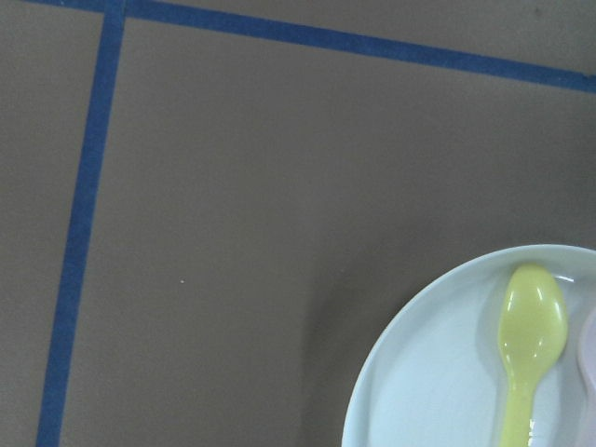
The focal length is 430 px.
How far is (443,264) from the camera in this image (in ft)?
0.683

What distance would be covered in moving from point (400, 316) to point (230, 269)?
7.9cm

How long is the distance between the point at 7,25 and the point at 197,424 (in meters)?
0.199

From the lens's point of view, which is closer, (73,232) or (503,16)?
(73,232)

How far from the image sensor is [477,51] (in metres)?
0.215

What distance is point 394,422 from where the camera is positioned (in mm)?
198

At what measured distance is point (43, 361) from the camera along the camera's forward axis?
189 mm

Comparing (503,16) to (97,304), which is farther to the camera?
(503,16)

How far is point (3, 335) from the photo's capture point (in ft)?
0.617

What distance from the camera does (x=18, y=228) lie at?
0.191m

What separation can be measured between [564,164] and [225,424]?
0.206 metres

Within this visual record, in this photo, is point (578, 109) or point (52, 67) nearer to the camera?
point (52, 67)

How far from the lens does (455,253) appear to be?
209 mm

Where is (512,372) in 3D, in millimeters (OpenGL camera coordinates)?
(99, -68, -200)

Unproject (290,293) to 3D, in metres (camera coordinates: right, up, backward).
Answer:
(-0.004, -0.031, -0.201)

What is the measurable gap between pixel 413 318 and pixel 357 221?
0.169 ft

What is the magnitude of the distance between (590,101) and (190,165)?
0.664ft

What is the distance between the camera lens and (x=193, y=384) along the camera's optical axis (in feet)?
0.640

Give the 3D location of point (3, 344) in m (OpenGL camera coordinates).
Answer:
(-0.129, -0.052, -0.188)

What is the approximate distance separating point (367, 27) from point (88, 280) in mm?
176

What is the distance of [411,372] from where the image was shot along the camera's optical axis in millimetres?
200
